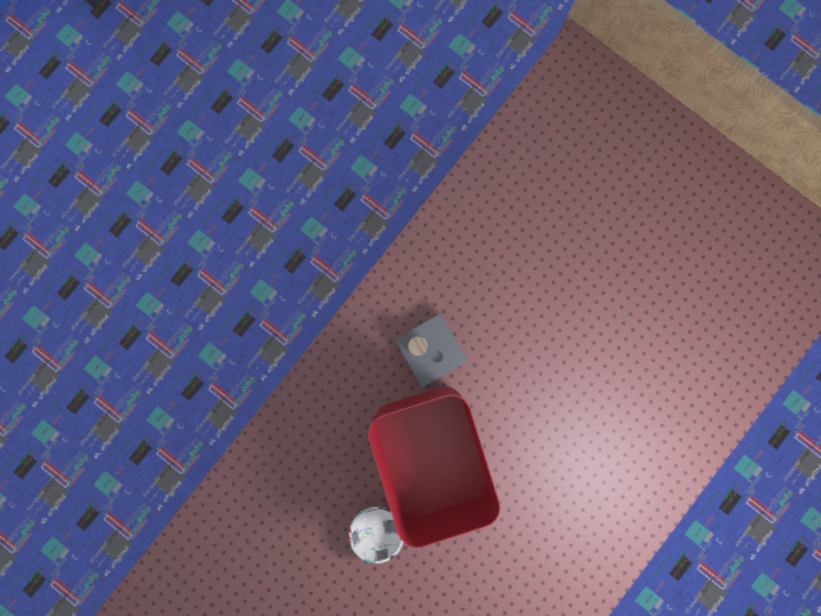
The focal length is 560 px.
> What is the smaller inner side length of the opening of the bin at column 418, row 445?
18.8 cm.
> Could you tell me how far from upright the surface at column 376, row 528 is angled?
90 deg.
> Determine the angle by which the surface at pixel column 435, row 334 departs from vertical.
90 deg.
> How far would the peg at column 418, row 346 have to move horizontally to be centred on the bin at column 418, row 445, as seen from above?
22.4 cm.
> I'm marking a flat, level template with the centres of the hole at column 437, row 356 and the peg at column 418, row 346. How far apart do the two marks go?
4.6 cm.
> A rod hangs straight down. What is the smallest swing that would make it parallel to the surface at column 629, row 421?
90 deg.
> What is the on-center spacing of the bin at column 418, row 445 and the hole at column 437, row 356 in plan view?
20.0 cm.
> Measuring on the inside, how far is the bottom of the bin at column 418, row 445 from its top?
17.1 cm.
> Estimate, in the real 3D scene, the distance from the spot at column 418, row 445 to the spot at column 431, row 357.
18.9 cm.
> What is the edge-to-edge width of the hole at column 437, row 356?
2.5 cm.
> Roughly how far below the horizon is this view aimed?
87 deg.
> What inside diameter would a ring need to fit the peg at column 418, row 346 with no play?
3.9 cm.
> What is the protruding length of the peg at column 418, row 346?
3.0 cm.
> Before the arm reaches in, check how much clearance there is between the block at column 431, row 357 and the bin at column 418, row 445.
1.3 cm.
